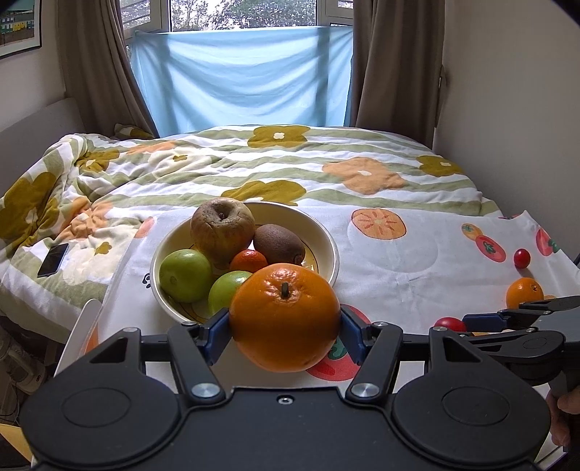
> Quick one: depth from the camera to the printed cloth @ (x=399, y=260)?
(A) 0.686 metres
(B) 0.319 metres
B
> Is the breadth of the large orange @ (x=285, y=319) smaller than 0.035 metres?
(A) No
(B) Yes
A
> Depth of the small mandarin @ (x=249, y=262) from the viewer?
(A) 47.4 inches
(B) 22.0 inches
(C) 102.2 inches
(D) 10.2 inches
D
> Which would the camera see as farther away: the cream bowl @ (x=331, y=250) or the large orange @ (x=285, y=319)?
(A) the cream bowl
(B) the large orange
A
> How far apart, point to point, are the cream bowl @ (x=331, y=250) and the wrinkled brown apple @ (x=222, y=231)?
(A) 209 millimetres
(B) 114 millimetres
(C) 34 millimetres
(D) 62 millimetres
B
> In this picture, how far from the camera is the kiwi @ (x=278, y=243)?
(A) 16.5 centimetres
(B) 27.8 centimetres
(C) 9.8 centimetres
B
